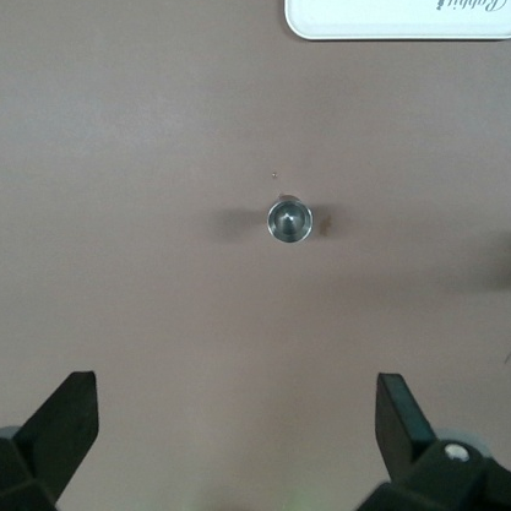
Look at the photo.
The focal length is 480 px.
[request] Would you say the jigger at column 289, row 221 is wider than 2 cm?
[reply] Yes
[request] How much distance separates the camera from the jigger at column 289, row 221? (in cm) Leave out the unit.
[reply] 52.1
